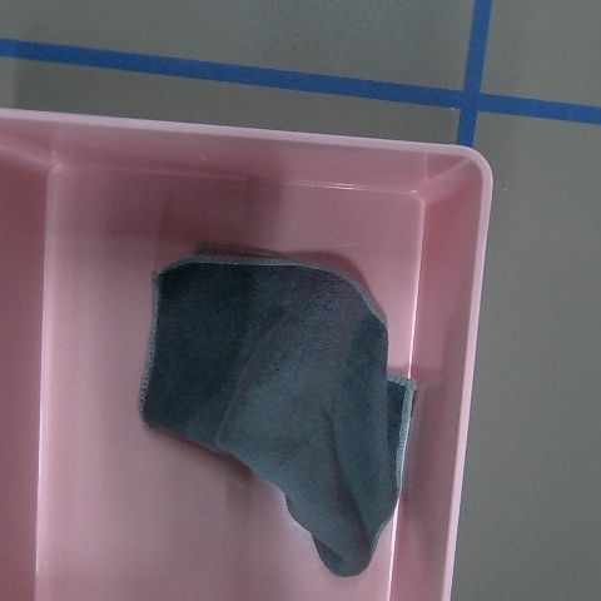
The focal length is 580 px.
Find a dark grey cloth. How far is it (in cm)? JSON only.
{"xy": [276, 402], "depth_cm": 30.5}
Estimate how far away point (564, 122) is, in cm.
34.5
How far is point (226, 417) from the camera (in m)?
0.30
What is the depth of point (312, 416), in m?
0.32
